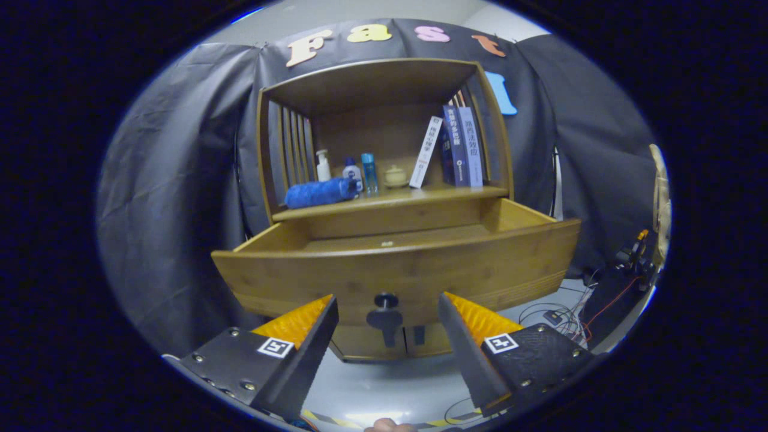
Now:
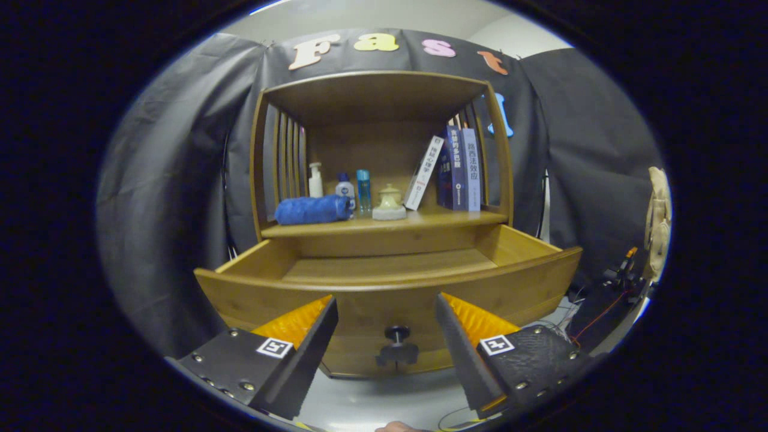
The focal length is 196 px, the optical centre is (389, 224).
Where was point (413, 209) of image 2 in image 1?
[416, 186]
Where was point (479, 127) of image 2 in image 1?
[475, 105]
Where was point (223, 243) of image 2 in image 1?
[241, 234]
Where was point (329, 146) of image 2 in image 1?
[334, 134]
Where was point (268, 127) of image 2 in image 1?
[271, 122]
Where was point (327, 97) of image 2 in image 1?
[324, 89]
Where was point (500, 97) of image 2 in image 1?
[499, 77]
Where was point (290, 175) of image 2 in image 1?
[298, 164]
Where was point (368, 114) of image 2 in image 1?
[368, 101]
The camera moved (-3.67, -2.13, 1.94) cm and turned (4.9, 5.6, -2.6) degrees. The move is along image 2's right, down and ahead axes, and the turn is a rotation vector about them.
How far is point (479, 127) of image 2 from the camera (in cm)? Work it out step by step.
Same point in image 1: (475, 105)
Lens distortion: too large to triangulate
Depth ≈ 42.1 cm
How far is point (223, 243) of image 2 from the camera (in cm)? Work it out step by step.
Same point in image 1: (241, 234)
Lens distortion: too large to triangulate
Depth ≈ 57.7 cm
